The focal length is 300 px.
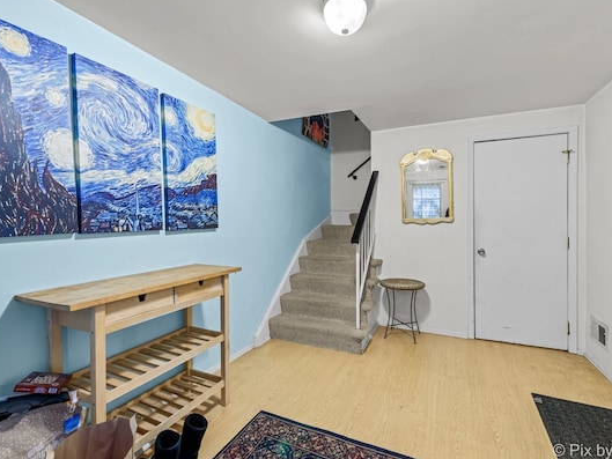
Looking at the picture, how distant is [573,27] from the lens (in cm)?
151

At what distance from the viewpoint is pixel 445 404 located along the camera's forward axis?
198 centimetres

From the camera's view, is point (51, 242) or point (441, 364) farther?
point (441, 364)

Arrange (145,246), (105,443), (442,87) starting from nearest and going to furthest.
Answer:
(105,443), (145,246), (442,87)

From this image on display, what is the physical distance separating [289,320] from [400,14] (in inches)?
104

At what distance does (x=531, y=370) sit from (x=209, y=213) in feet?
9.30

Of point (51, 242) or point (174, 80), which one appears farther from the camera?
point (174, 80)

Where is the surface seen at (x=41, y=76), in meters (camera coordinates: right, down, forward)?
(-1.19, -0.69, 1.40)

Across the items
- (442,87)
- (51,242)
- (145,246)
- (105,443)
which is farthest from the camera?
(442,87)

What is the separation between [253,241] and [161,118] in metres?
1.29

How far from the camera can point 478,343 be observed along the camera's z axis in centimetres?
294

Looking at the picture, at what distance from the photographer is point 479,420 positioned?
1.80m

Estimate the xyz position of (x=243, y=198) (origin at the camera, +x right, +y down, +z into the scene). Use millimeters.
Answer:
(-542, -278, 2687)

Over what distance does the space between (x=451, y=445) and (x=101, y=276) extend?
6.83 ft

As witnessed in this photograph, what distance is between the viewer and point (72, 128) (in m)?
1.51

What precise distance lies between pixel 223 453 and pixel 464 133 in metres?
3.29

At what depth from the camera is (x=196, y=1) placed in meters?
1.41

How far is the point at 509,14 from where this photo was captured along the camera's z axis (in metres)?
1.43

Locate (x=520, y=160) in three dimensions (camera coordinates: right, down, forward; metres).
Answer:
(2.05, -0.67, 2.81)

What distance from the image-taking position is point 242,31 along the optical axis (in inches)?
64.2

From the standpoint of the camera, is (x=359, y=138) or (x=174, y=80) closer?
(x=174, y=80)

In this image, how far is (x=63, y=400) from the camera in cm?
129

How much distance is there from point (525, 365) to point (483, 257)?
1005 mm
